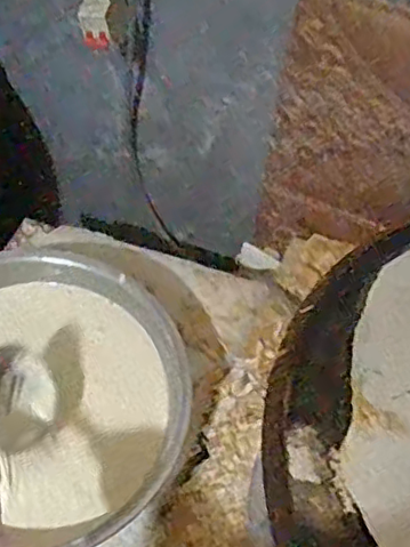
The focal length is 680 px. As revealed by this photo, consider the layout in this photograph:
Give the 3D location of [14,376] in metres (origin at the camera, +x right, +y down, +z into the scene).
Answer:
(-0.203, 0.109, 0.719)

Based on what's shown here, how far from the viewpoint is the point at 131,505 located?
0.711m

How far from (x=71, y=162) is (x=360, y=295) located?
70.7 centimetres

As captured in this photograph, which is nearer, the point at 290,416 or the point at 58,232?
the point at 290,416

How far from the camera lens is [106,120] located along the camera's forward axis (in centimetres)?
105.9

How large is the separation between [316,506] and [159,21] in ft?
2.047

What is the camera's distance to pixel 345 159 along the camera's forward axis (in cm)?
90.0

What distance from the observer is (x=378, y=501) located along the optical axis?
0.512 metres

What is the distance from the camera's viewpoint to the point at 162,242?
48.51 inches

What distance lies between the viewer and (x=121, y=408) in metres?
0.799

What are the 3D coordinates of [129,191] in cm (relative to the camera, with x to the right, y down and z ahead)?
(-13.0, -14.2, 117.0)

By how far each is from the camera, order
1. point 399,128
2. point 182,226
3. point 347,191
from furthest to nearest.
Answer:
point 182,226 > point 347,191 > point 399,128

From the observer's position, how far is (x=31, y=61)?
1037mm

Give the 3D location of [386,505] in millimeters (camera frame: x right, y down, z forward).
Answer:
(134, 171, 512)

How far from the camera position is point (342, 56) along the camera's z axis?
30.38 inches

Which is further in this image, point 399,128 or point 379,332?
point 399,128

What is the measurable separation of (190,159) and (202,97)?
0.429 feet

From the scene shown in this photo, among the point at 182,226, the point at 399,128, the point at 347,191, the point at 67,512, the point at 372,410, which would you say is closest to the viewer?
the point at 372,410

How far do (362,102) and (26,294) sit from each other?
0.490 m

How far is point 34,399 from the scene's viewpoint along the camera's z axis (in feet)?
2.407

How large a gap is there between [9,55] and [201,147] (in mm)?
341

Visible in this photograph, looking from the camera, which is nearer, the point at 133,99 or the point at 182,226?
the point at 133,99

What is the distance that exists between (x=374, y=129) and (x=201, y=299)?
33.1 cm
